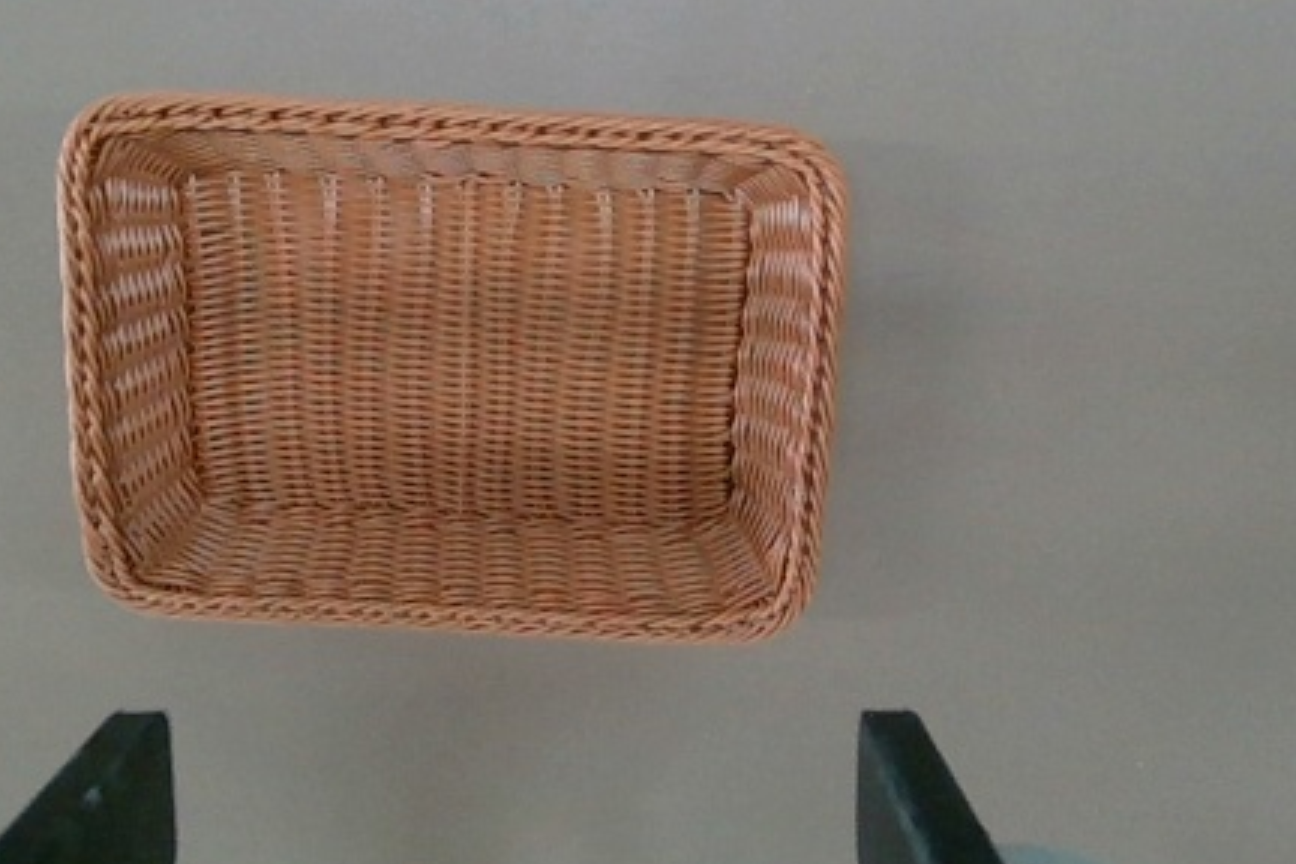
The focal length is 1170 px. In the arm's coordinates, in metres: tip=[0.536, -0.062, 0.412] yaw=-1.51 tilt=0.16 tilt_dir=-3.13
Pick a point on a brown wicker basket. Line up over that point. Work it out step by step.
Brown wicker basket: at (445, 367)
Where the gripper would land: (575, 218)
Error right in the picture ≈ -0.067 m
Error up in the picture ≈ -0.074 m
Picture right, in the arm's axes = (cos(yaw), sin(yaw)) = (cos(-1.51), sin(-1.51)) = (0.061, -0.998)
Picture up, in the arm's axes = (-sin(yaw), cos(yaw)) = (0.998, 0.061)
Move = error right × picture right + error up × picture up = -0.067 × (0.061, -0.998) + (-0.074) × (0.998, 0.061) = (-0.078, 0.062) m
Target = tip + move = (0.536, -0.062) + (-0.078, 0.062) = (0.458, 0.000) m
Length of the move = √((-0.078)² + 0.062²) = 0.100 m
Lined up before the move (within 0.02 m)? 0.100 ≥ 0.02, so no
